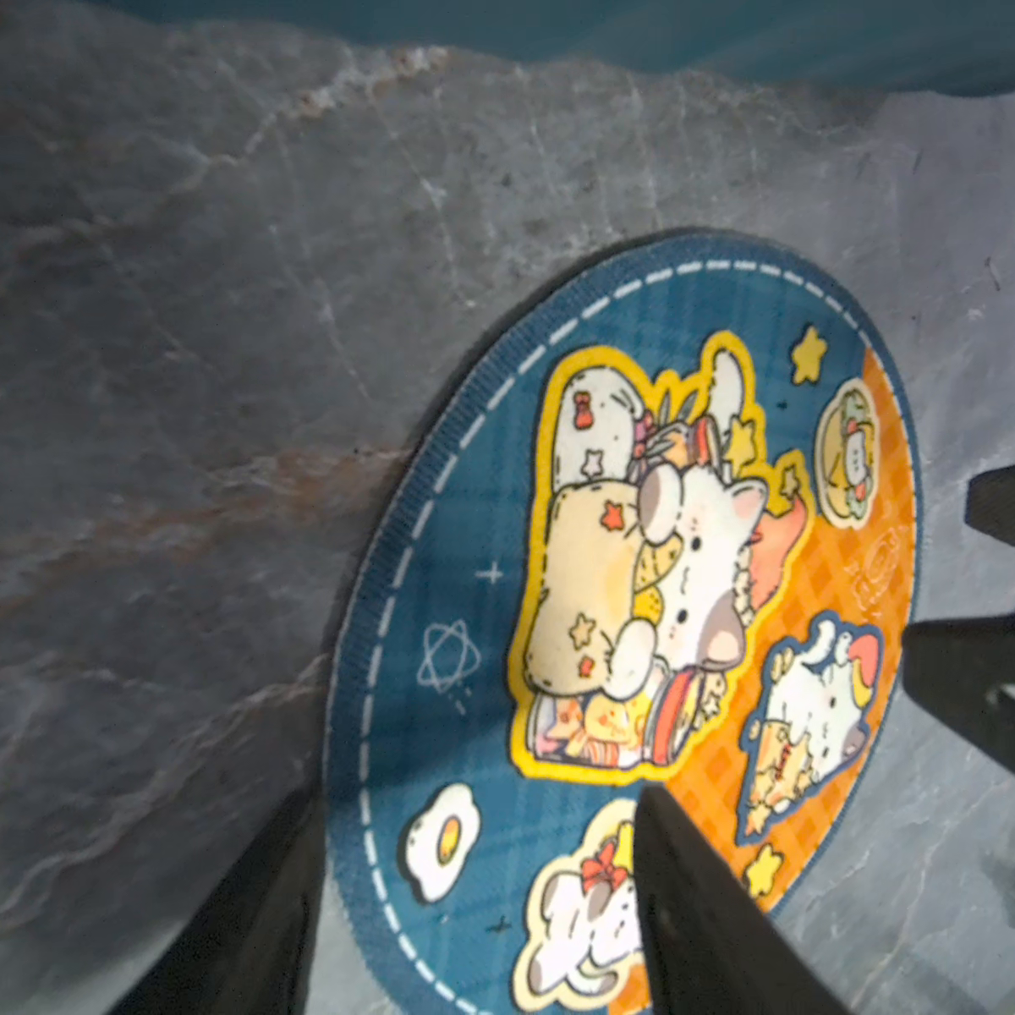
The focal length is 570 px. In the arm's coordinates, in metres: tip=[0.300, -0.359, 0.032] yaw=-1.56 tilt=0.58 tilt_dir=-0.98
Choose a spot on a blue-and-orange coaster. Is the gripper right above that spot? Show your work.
Blue-and-orange coaster: pixel (636, 586)
Going straight down, the gripper lands at: (434, 785)
Gap right in the picture ≈ 0.045 m
Gap up in the picture ≈ 0.030 m
Picture right, in the arm's axes = (cos(yaw), sin(yaw)) = (cos(-1.56), sin(-1.56)) = (0.011, -1.000)
Picture up, in the arm's axes = (-sin(yaw), cos(yaw)) = (1.000, 0.011)
Move = gap right × picture right + gap up × picture up = 0.045 × (0.011, -1.000) + 0.030 × (1.000, 0.011) = (0.030, -0.045) m
Target = tip + move = (0.300, -0.359) + (0.030, -0.045) = (0.330, -0.404) m
Distance to move = √(0.030² + (-0.045)²) = 0.054 m
Lined up (within 0.02 m)? 0.054 ≥ 0.02, so no
